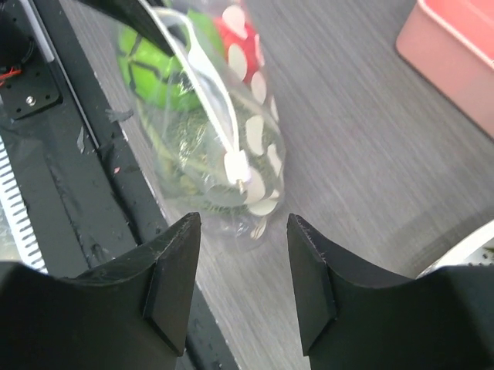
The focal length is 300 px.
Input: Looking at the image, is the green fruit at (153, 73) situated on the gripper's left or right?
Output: Left
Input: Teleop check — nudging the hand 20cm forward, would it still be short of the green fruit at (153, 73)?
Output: Nope
